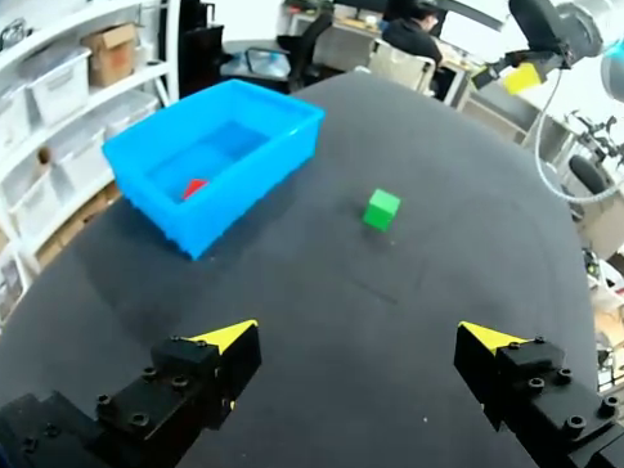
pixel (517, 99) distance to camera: 183.2 centimetres
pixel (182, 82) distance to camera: 128.0 centimetres
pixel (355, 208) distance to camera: 31.6 centimetres
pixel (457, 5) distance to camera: 176.6 centimetres
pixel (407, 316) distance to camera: 23.3 centimetres
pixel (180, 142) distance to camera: 32.6 centimetres
